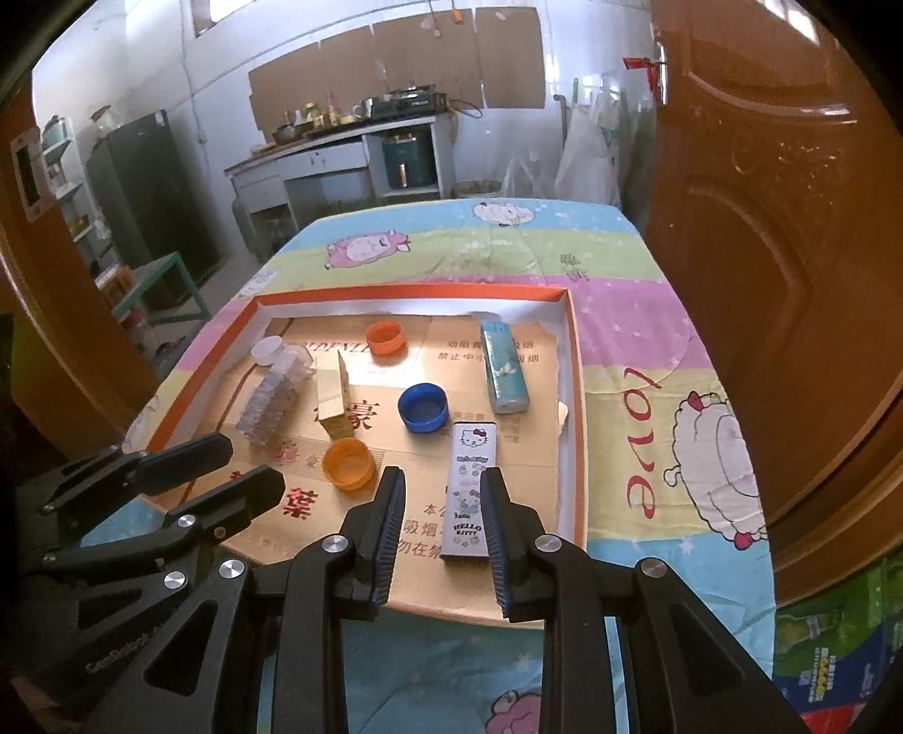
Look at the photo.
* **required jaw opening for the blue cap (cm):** 3
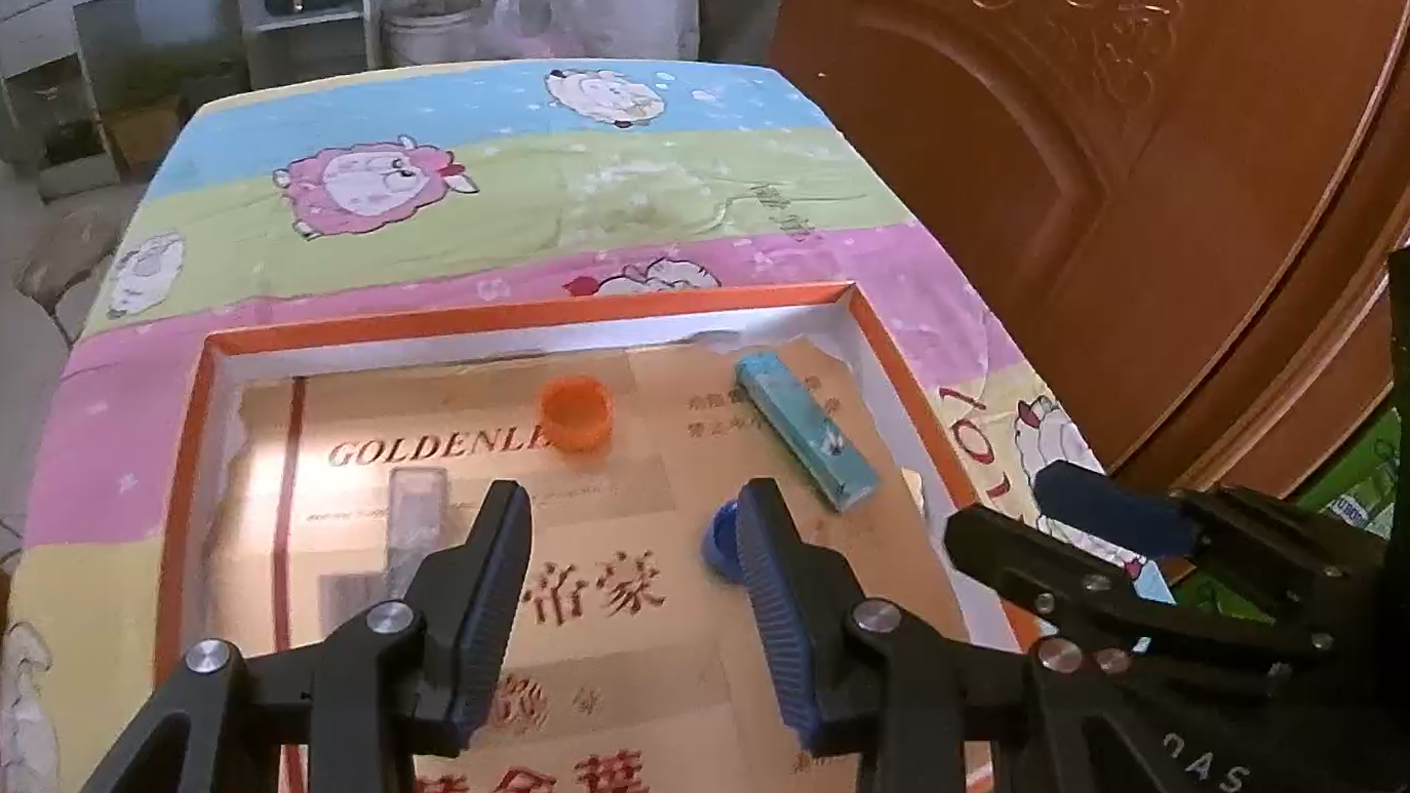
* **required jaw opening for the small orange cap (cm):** 3
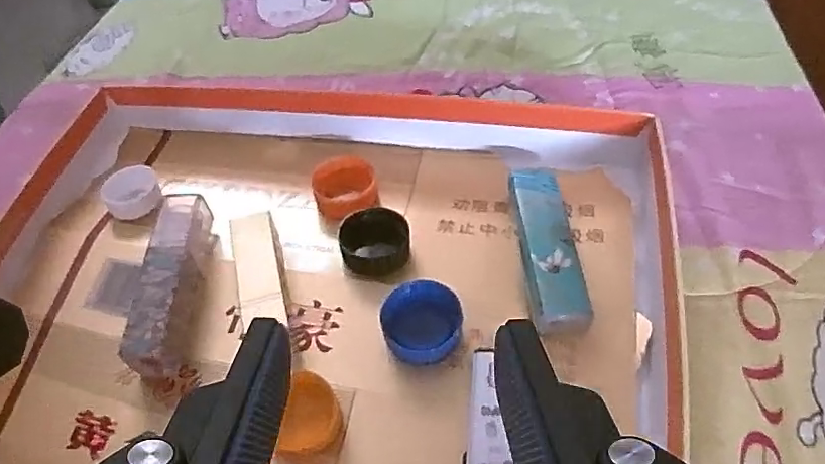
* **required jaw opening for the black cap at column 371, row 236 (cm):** 3
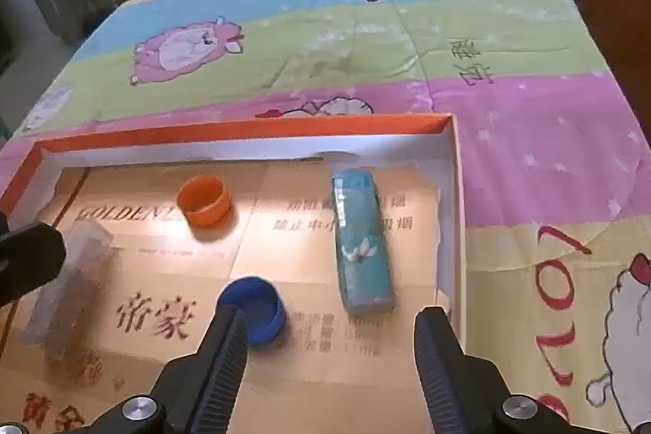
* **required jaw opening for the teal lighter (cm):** 2
